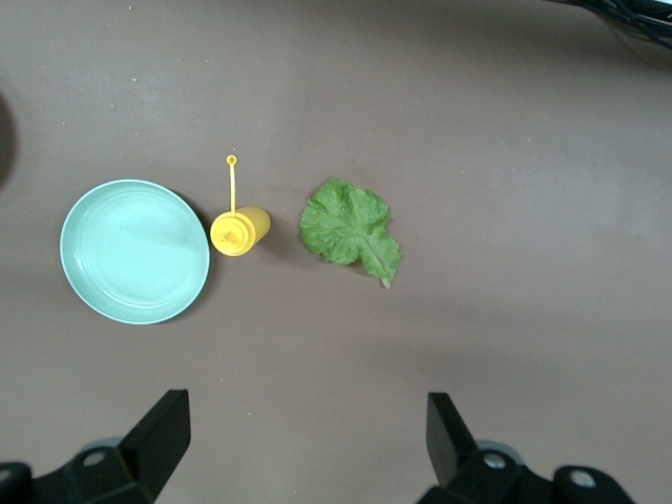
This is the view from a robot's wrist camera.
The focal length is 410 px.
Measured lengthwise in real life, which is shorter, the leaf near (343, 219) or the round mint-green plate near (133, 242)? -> leaf
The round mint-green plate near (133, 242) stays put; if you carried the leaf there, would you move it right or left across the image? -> left
